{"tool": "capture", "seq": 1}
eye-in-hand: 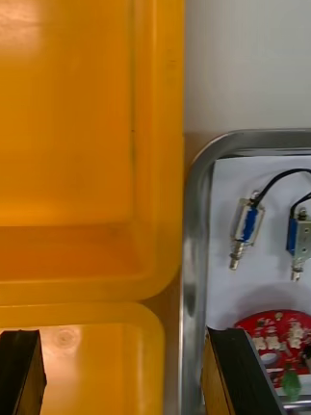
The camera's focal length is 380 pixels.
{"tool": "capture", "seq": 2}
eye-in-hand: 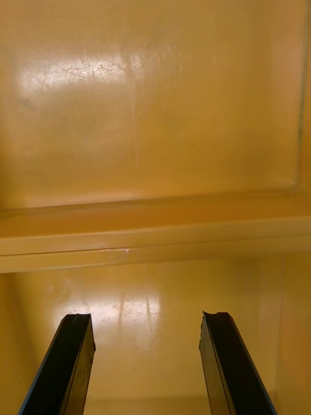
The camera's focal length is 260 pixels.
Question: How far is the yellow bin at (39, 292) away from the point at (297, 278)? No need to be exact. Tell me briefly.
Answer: Straight line: 0.28 m.

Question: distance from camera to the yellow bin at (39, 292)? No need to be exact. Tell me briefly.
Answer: Roughly 0.29 m.

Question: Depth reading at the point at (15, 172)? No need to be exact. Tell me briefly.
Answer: About 0.25 m.

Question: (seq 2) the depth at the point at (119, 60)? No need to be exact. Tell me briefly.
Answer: Close to 0.22 m.

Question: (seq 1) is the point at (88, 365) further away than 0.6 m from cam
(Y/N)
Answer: N

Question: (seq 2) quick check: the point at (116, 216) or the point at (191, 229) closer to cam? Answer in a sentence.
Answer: That's the point at (191, 229).

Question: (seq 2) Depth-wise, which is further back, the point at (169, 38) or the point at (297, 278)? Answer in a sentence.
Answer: The point at (297, 278) is farther.

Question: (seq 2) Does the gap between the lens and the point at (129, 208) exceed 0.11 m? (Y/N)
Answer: Y

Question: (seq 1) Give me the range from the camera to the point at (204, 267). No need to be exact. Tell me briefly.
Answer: Maybe 0.29 m.

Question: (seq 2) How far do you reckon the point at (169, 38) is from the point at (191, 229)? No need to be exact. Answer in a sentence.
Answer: I'd say 0.16 m.

